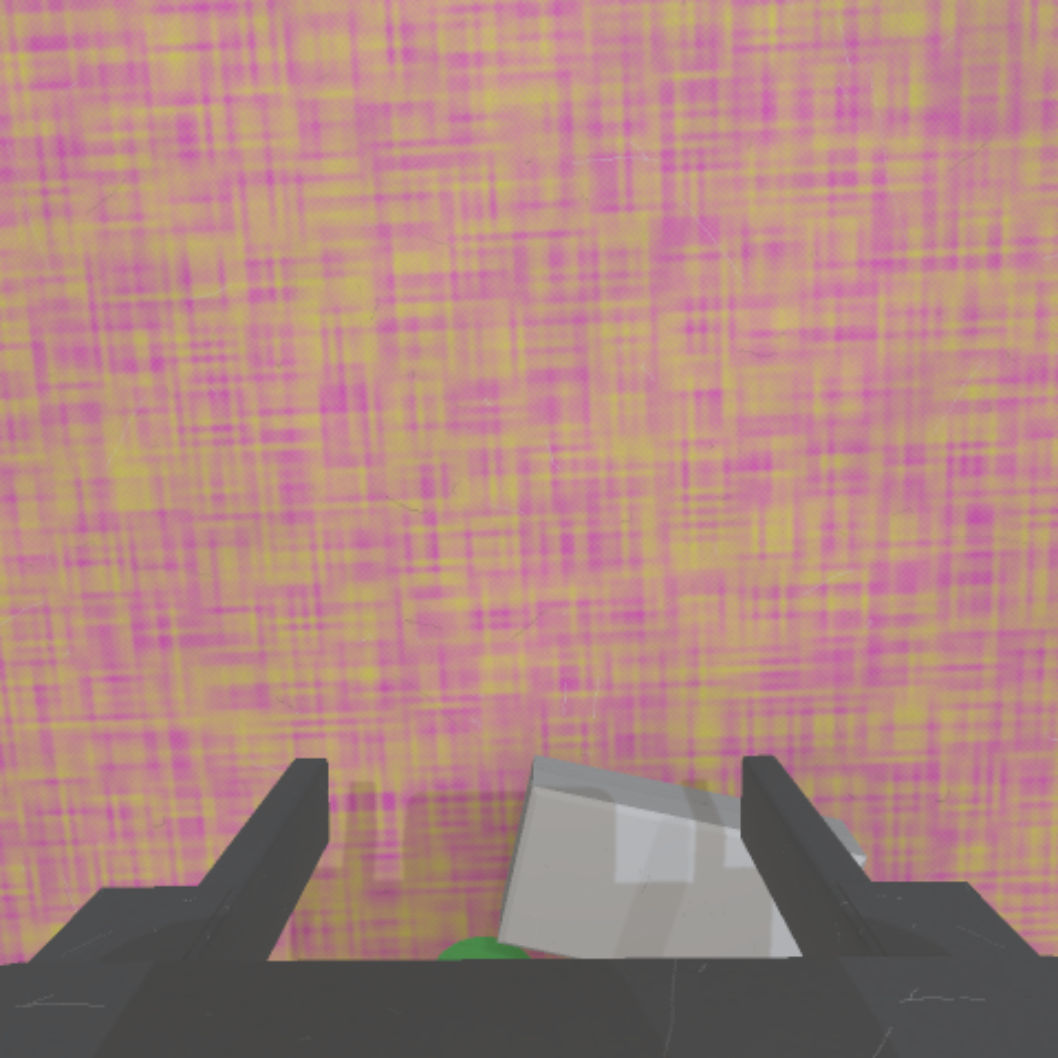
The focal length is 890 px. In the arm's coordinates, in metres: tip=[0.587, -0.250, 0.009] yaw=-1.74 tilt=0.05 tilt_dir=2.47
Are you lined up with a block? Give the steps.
Block: pixel (638, 871)
Going straight down, the gripper lands at: (540, 693)
Error right in the picture ≈ 0.022 m
Error up in the picture ≈ -0.035 m
Picture right, in the arm's axes = (cos(yaw), sin(yaw)) = (cos(-1.74), sin(-1.74)) = (-0.168, -0.986)
Picture up, in the arm's axes = (-sin(yaw), cos(yaw)) = (0.986, -0.168)
Move = error right * picture right + error up * picture up = 0.022 * (-0.168, -0.986) + (-0.035) * (0.986, -0.168) = (-0.038, -0.016) m
Goal = tip + move = (0.587, -0.250) + (-0.038, -0.016) = (0.549, -0.266) m
Distance to move = sqrt((-0.038)^2 + (-0.016)^2) = 0.041 m
Lined up (within 0.02 m)? 0.041 >= 0.02, so no
